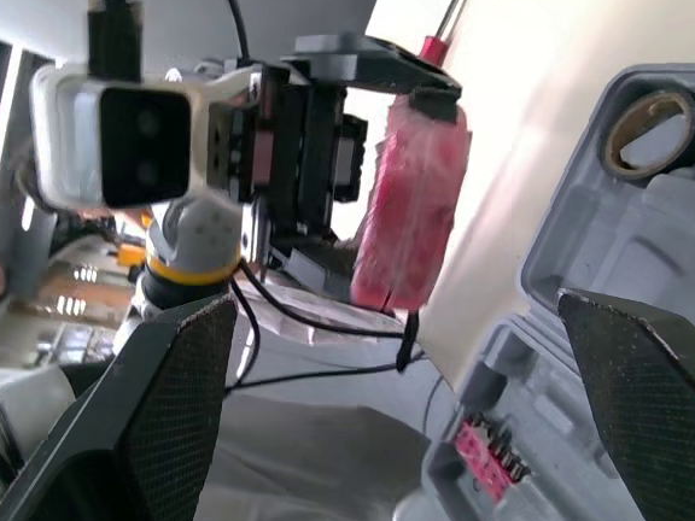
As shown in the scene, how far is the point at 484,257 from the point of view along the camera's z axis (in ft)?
1.02

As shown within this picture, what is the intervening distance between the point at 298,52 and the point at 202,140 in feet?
0.16

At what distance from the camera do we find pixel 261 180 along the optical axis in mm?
185

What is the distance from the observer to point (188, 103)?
0.528 feet

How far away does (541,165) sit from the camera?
11.06 inches

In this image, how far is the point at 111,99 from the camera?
0.482 feet

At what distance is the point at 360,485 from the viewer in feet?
2.74

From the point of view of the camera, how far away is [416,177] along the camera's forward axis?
11.8 cm

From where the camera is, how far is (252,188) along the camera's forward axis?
18.4 cm

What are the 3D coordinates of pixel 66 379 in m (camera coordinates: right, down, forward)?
(-0.193, 0.082, 0.326)

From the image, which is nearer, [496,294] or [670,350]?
[670,350]

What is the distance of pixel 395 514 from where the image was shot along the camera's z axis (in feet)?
1.34

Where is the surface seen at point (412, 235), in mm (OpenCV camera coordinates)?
(16, -6, 121)

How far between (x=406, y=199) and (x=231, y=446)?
2.723 ft

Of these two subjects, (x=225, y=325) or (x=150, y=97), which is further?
(x=150, y=97)

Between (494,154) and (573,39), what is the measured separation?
0.08 m

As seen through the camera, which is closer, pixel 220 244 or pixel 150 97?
pixel 150 97

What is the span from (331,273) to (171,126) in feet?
0.24

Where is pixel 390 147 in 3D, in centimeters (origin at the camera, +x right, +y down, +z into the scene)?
(1.1, -2.9, 12.1)

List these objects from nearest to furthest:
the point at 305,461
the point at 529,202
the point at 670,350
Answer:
the point at 670,350, the point at 529,202, the point at 305,461

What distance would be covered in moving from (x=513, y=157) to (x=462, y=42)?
0.496ft

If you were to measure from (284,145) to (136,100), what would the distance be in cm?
5.5

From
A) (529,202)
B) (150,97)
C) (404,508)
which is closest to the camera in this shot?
(150,97)
